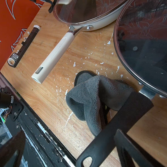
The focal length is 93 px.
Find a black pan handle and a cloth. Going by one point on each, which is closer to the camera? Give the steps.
Black pan handle: pixel (113, 127), depth ≈ 15.6 cm
Cloth: pixel (91, 95), depth ≈ 18.1 cm
Depths: 15.6 < 18.1
Closer to the camera: black pan handle
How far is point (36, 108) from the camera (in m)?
0.37
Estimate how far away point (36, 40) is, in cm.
53.6
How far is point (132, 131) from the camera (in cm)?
22.3
